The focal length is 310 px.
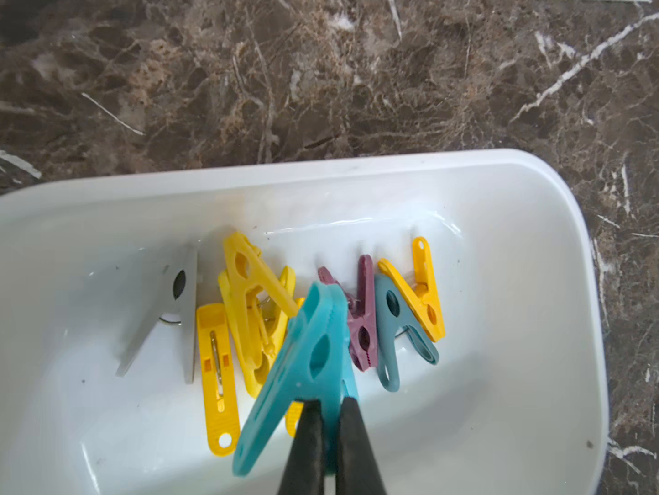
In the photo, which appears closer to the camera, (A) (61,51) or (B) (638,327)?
(A) (61,51)

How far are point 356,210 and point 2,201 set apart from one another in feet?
0.43

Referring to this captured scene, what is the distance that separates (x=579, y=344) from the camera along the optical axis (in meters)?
0.15

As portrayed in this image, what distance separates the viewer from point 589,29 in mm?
248

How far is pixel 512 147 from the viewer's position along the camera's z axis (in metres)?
0.22

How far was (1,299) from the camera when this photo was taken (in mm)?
90

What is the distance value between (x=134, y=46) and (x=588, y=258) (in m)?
0.23

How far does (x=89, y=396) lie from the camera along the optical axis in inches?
5.06

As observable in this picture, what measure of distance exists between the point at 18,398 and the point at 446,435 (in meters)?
0.20

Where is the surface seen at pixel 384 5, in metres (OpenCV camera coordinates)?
(0.033, -0.137, 0.183)

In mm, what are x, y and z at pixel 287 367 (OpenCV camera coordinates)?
(-11, 31, 85)

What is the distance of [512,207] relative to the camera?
156 mm

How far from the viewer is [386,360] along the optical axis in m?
0.16

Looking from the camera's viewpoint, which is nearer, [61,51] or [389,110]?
[61,51]

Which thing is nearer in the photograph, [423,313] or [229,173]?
[229,173]

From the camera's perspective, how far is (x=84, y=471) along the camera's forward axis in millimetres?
126

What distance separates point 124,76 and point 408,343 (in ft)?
0.63

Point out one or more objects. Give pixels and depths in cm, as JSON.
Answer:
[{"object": "bright teal clothespin", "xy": [302, 367], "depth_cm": 8.3}]
